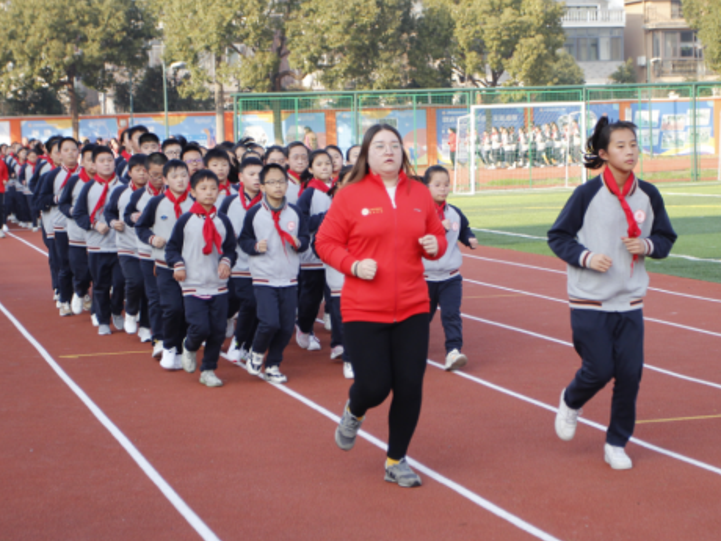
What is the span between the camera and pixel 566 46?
6779cm

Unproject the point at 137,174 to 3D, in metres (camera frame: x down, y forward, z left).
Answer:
(-0.88, 9.86, 2.04)

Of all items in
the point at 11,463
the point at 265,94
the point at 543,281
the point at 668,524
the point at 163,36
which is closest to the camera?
the point at 668,524

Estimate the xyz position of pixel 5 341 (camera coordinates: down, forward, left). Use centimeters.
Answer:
(68, 1053, 345)

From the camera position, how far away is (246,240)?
826cm

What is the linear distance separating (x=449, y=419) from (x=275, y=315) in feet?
5.87

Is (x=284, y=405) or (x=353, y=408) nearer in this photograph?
(x=353, y=408)

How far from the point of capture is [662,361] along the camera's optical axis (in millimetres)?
8837

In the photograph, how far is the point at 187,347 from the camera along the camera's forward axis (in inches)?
338

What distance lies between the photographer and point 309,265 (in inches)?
368

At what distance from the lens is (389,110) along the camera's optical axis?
31682 millimetres

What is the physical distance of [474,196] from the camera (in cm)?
3045

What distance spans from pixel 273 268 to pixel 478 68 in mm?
41114

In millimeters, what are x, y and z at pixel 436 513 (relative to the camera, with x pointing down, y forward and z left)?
(1181, 5227, -370)

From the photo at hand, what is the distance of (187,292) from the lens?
8.42 meters

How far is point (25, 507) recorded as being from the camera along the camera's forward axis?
5470 millimetres

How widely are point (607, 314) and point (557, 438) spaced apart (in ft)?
3.72

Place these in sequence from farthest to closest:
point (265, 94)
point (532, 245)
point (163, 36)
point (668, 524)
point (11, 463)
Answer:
point (163, 36) > point (265, 94) > point (532, 245) > point (11, 463) > point (668, 524)

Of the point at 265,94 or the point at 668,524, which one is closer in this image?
the point at 668,524

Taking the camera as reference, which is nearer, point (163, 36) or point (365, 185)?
point (365, 185)

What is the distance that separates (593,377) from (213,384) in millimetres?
3444

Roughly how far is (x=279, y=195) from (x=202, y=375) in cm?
152

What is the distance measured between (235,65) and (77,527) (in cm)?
3559
